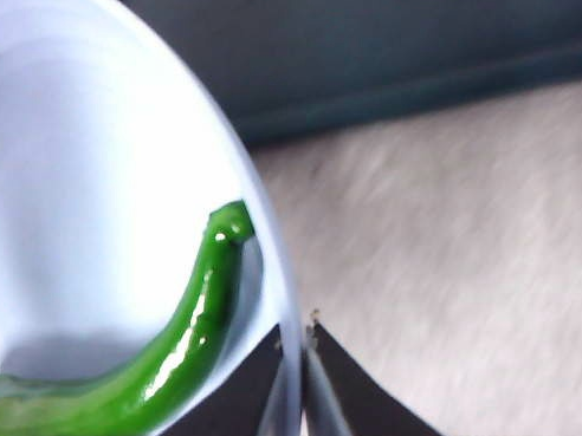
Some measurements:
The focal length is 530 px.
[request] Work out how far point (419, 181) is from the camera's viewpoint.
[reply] The depth is 21.7 centimeters.
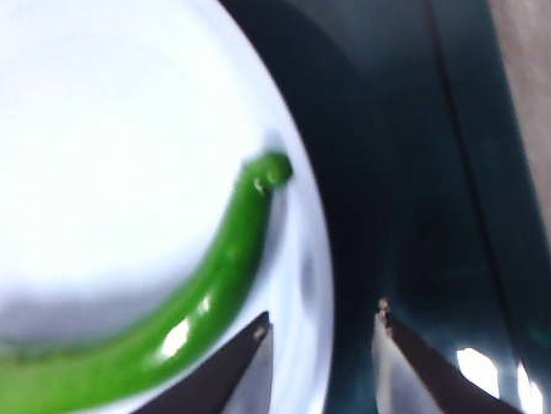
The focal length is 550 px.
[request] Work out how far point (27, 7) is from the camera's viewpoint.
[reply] The depth is 18.7 centimeters.
